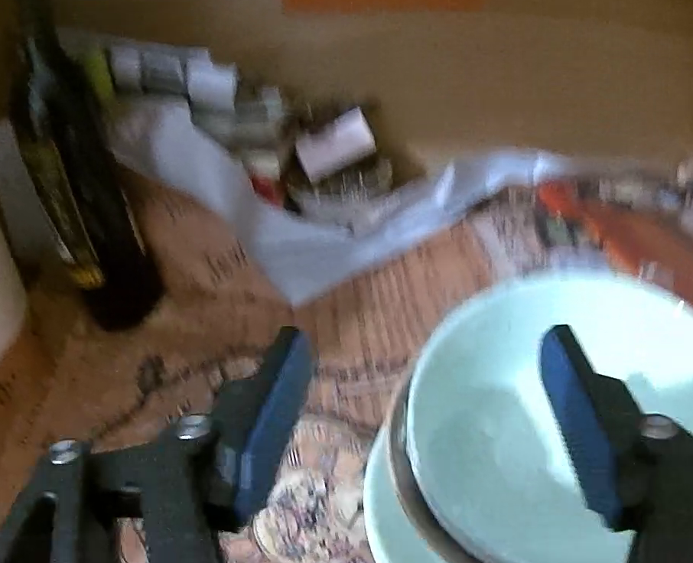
From the lens, the bowl at (503, 446) is about nineteen centimetres away.
Comparing how far the spot at (64, 164) and the spot at (451, 394) are from the camera, the nearer is the spot at (451, 394).
The distance between the lens and the spot at (501, 258) is forty centimetres.
Judging by eye, the spot at (544, 450) is eighteen centimetres from the camera.
The spot at (672, 328) has a depth from the camera of eighteen centimetres.
The camera sees the spot at (115, 349) at a depth of thirty-four centimetres.
